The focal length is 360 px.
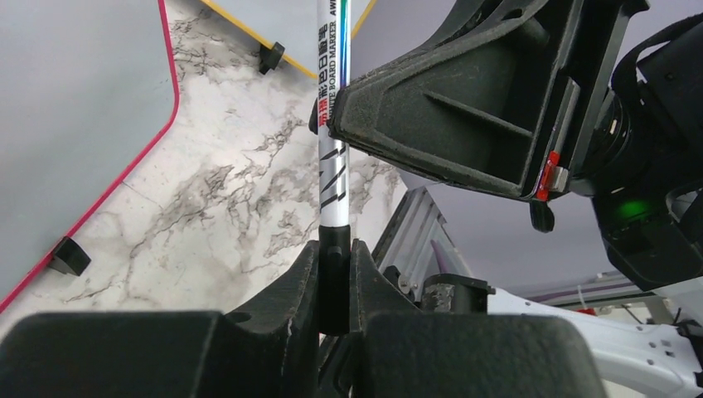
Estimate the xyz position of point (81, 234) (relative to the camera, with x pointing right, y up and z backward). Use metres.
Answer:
(-0.197, -0.022, -0.256)

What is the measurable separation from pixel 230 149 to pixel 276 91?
126mm

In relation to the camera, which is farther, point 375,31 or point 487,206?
point 487,206

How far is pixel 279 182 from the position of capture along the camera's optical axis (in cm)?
42.1

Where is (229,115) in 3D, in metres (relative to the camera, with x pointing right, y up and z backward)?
(-0.138, 0.096, -0.393)

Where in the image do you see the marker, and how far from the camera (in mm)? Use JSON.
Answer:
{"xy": [331, 178], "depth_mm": 117}

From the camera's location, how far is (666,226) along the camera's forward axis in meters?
0.20

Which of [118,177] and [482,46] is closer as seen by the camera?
[482,46]

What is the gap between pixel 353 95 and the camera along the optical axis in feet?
0.36

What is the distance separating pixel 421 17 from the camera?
54.5 cm

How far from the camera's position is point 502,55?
0.14 m

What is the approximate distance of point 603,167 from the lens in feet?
0.63

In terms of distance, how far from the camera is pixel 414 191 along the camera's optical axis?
2.207 ft

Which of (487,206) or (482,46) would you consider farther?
(487,206)

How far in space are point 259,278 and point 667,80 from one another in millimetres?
338

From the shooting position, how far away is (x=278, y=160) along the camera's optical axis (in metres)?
0.43

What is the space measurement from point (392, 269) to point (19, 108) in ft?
1.46

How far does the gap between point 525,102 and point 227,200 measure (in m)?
0.29
